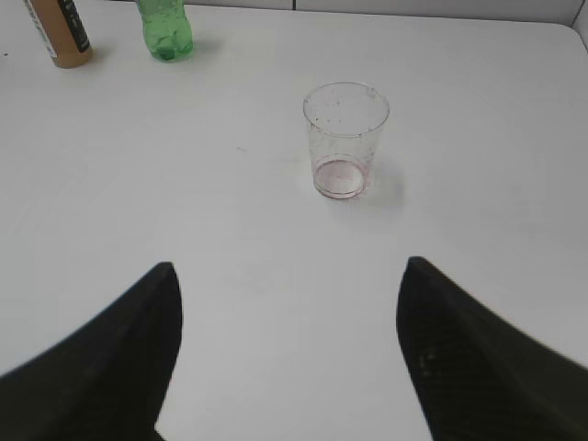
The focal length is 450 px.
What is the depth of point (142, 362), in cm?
9.2
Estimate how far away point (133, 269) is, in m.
0.392
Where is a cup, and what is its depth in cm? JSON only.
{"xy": [345, 114], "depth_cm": 41.8}
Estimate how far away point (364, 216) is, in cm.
42.0
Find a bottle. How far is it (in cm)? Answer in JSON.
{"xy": [56, 17], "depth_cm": 51.7}
